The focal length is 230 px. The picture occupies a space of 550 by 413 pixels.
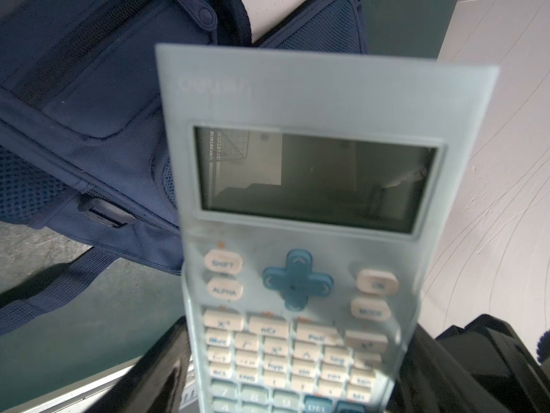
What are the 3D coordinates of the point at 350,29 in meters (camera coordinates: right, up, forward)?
(0.079, 0.172, 0.231)

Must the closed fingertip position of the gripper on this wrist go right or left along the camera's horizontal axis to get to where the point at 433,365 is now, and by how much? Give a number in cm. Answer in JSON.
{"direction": "right", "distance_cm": 4.3}

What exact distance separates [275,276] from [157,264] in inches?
7.91

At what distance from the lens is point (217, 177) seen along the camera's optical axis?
67 mm

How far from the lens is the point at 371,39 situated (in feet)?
1.21

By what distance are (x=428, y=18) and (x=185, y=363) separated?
26.10 inches

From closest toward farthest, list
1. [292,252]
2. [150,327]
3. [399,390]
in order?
[292,252], [399,390], [150,327]

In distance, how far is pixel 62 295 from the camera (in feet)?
0.72

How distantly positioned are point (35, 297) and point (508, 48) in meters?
0.86

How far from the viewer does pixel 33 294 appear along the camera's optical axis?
8.59 inches

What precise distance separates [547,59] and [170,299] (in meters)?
0.80

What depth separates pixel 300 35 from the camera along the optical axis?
0.19 metres

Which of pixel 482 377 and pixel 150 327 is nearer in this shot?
pixel 482 377

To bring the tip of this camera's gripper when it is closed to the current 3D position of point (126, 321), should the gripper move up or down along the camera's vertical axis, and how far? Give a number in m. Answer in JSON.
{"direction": "down", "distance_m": 0.076}

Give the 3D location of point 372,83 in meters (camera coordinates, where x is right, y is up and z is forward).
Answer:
(0.022, 0.026, 0.051)

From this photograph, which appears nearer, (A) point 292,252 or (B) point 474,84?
(B) point 474,84

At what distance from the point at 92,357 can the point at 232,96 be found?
0.34 m

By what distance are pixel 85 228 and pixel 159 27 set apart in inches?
5.87

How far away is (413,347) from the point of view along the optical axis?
0.08 meters

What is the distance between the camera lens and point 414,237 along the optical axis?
0.06 m

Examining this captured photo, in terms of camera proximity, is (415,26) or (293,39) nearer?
(293,39)

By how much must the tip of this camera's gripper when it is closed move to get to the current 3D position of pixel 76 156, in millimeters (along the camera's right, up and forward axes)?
(-123, 76, 49)

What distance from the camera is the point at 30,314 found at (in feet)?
0.70

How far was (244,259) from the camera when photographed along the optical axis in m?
0.07

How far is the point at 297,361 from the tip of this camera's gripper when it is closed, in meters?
0.01

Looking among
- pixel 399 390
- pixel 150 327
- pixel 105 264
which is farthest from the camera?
pixel 150 327

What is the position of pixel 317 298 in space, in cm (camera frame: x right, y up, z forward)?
(1.4, -2.8, 7.4)
